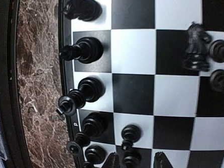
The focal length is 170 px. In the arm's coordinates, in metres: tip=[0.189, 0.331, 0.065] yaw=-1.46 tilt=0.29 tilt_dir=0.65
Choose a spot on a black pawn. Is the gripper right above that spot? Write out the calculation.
Black pawn: at (130, 159)
Going straight down, the gripper lands at: (144, 129)
Error right in the picture ≈ -0.010 m
Error up in the picture ≈ -0.028 m
Picture right, in the arm's axes = (cos(yaw), sin(yaw)) = (cos(-1.46), sin(-1.46)) = (0.111, -0.994)
Picture up, in the arm's axes = (-sin(yaw), cos(yaw)) = (0.994, 0.111)
Move = error right * picture right + error up * picture up = -0.010 * (0.111, -0.994) + (-0.028) * (0.994, 0.111) = (-0.029, 0.007) m
Target = tip + move = (0.189, 0.331) + (-0.029, 0.007) = (0.160, 0.338) m
Length of the move = sqrt((-0.029)^2 + 0.007^2) = 0.030 m
Lined up (within 0.02 m)? 0.030 >= 0.02, so no
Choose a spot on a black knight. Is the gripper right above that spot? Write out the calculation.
Black knight: at (196, 47)
Going straight down, the gripper lands at: (144, 129)
Error right in the picture ≈ 0.033 m
Error up in the picture ≈ 0.065 m
Picture right, in the arm's axes = (cos(yaw), sin(yaw)) = (cos(-1.46), sin(-1.46)) = (0.111, -0.994)
Picture up, in the arm's axes = (-sin(yaw), cos(yaw)) = (0.994, 0.111)
Move = error right * picture right + error up * picture up = 0.033 * (0.111, -0.994) + 0.065 * (0.994, 0.111) = (0.068, -0.026) m
Target = tip + move = (0.189, 0.331) + (0.068, -0.026) = (0.257, 0.305) m
Length of the move = sqrt(0.068^2 + (-0.026)^2) = 0.073 m
Lined up (within 0.02 m)? 0.073 >= 0.02, so no
